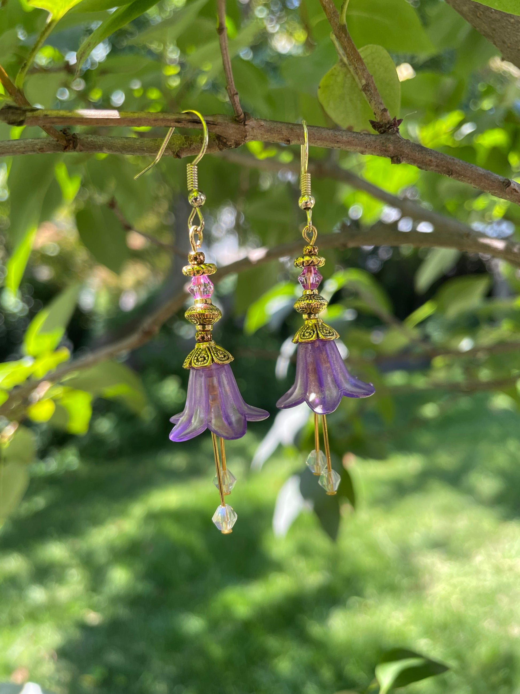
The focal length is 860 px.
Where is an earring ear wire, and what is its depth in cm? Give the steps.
Location: (195, 191)
Edges: (195, 252), (197, 111)
Span in pixels = sqrt((197 - 195)^2 + (252 - 111)^2) = 141 px
Physical span ≈ 2.2 cm
Depth = focal length * physical span / span in pixels = 860 * 2.2 / 141 = 13.4 cm
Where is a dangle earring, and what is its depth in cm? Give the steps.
Location: (209, 359)
Edges: (195, 113), (226, 533)
Span in pixels = sqrt((226 - 195)^2 + (533 - 113)^2) = 421 px
Physical span ≈ 6.6 cm
Depth = focal length * physical span / span in pixels = 860 * 6.6 / 421 = 13.5 cm
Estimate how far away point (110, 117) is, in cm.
11.0
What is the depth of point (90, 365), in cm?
20.2
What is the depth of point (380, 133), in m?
0.119
